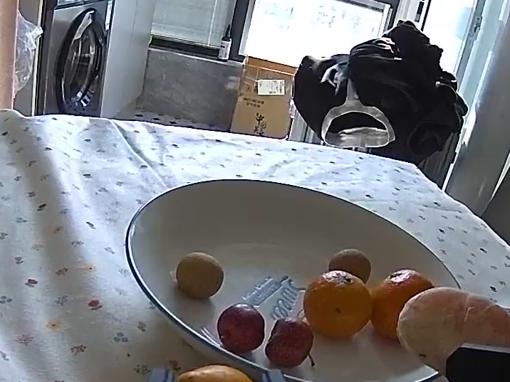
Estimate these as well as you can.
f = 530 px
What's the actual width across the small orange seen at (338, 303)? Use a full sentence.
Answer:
The width of the small orange seen at (338, 303) is 1.5 in.
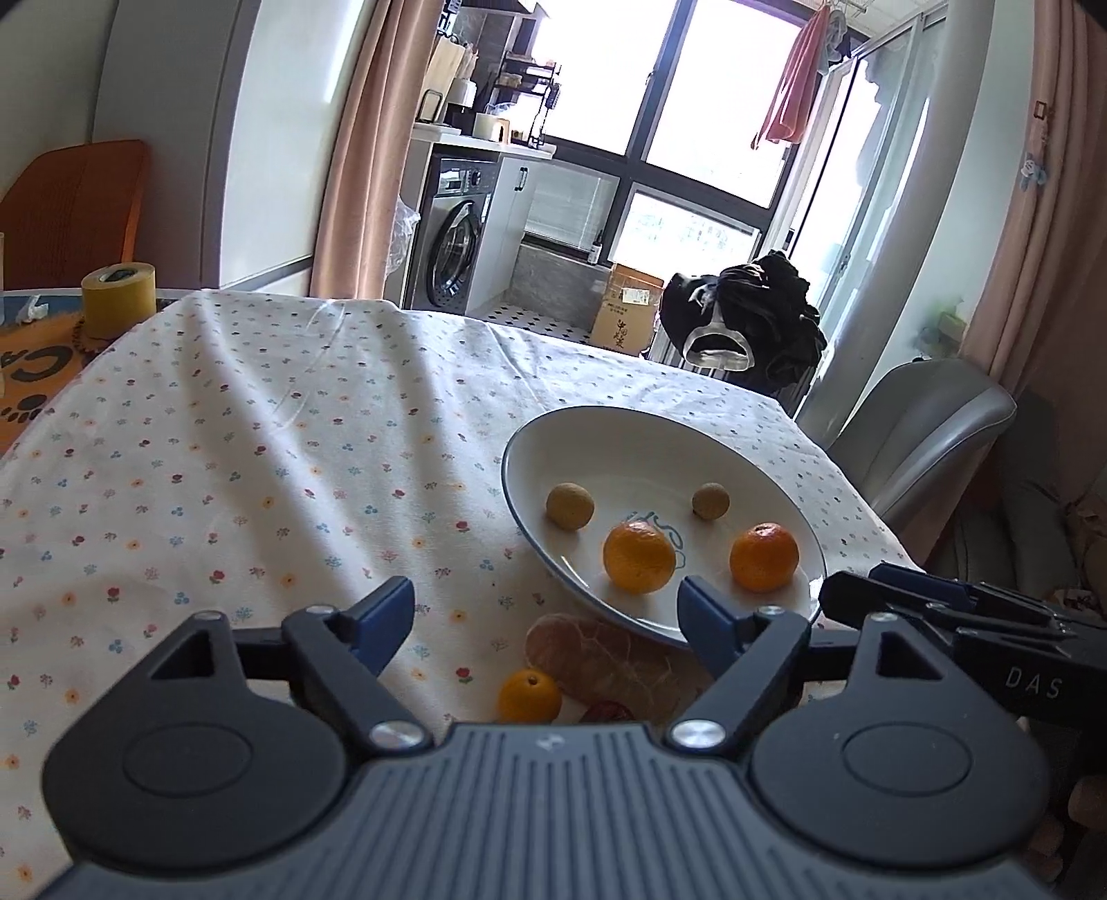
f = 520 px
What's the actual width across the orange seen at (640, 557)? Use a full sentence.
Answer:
The width of the orange seen at (640, 557) is 1.6 in.
